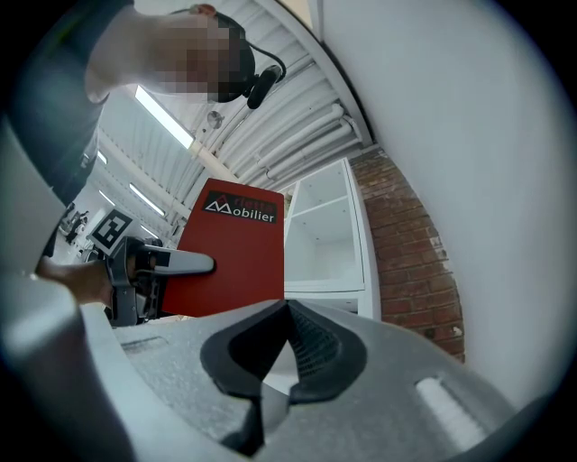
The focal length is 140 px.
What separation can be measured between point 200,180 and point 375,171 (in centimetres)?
274.7

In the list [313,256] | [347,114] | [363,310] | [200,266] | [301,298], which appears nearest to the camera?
[200,266]

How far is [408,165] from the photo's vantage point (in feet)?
1.860

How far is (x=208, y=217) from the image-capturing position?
8.32 inches

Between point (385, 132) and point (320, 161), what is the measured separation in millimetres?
677

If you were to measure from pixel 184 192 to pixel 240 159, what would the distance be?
1813mm

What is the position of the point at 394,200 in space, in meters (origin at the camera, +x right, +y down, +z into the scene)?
(0.604, -0.163, 0.661)

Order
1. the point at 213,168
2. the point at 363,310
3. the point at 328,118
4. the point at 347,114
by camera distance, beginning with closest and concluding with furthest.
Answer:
the point at 363,310 → the point at 328,118 → the point at 347,114 → the point at 213,168

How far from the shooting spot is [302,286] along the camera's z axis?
14.29 inches

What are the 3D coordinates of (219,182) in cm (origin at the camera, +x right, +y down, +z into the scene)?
(-14.5, -9.6, 25.7)

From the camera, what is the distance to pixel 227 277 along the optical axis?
0.576 feet

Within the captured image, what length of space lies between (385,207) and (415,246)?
11.57 inches

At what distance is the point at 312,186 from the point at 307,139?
2.962 feet

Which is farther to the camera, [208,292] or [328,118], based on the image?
[328,118]

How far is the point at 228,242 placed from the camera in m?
0.202

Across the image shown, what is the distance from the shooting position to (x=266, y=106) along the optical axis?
120.4cm

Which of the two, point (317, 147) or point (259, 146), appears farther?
point (259, 146)

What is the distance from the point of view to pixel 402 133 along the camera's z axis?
1.559ft

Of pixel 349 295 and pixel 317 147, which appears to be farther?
pixel 317 147

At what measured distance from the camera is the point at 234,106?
1213mm

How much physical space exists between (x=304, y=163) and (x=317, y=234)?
38.92 inches

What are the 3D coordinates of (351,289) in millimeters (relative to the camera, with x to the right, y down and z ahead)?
(140, 136, 278)

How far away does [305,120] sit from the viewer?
1.278 metres
